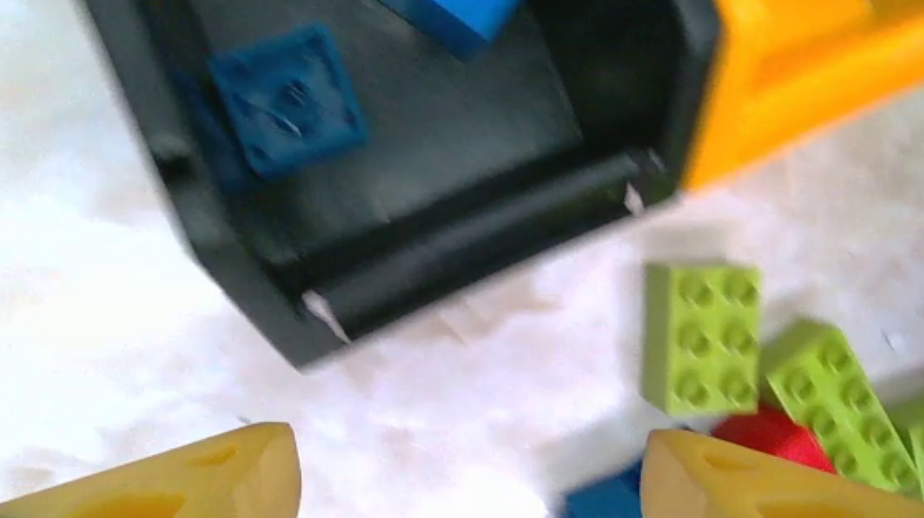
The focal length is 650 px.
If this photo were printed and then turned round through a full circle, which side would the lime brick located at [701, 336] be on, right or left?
right
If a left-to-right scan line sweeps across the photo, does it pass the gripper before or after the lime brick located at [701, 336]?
before
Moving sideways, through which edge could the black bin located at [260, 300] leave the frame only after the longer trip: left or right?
right
